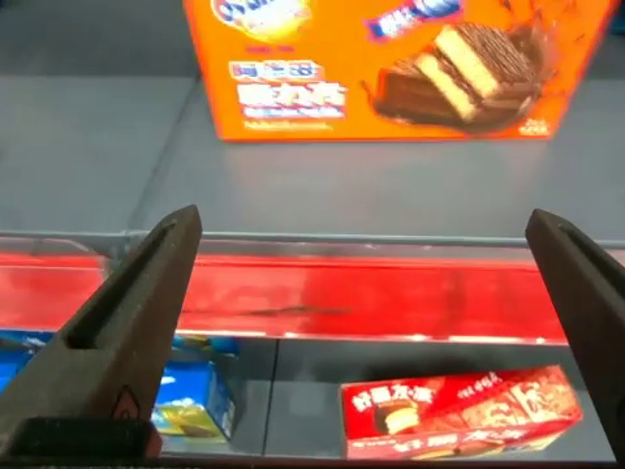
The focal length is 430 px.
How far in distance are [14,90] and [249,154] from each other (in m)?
0.169

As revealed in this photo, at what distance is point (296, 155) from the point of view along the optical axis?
0.222m

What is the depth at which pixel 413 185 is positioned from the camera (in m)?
0.205

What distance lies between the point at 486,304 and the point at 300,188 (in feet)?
0.334

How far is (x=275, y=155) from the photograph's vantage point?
22.3cm

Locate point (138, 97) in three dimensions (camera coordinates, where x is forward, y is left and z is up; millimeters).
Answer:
(264, 105, 84)

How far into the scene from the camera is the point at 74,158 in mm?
232

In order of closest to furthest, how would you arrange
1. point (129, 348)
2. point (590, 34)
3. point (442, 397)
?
1. point (129, 348)
2. point (590, 34)
3. point (442, 397)

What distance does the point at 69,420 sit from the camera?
0.062 m

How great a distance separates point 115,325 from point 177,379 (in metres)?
0.525

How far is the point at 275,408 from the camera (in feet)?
2.034

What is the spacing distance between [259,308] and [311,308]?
2.4cm

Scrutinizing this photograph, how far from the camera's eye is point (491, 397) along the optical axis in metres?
0.497

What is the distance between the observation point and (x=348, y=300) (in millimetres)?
192

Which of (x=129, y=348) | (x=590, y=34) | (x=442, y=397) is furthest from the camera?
(x=442, y=397)

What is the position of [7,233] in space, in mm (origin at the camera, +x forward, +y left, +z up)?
(196, 136, 0)

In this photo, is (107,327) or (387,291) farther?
(387,291)

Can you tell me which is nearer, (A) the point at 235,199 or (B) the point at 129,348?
(B) the point at 129,348

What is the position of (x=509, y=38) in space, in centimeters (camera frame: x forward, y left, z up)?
(18.2, -8.7, 8.7)

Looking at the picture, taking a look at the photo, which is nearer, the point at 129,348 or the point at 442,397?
the point at 129,348

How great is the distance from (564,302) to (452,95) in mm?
134

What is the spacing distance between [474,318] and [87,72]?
0.281 meters

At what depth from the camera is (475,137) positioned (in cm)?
22.1
